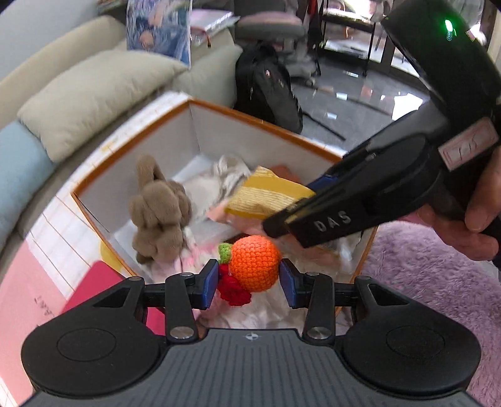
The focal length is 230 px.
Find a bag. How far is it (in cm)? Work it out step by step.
Pixel: (266, 197)
Edge pixels: (260, 220), (280, 177)
Size in the image = √((280 - 260)² + (220 - 177)²) = 47 px
True size ≈ 4.1 cm
Distance = focal length × true size / size in the image = 230 × 4.1 / 47 = 20.1 cm
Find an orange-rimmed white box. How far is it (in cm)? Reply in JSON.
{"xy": [194, 128], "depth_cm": 35.4}
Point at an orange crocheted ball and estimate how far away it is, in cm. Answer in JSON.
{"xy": [254, 264], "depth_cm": 14.0}
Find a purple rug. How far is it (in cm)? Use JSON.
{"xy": [438, 282], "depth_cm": 16.6}
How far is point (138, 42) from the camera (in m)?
0.62
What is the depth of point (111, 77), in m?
0.45
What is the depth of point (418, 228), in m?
0.23
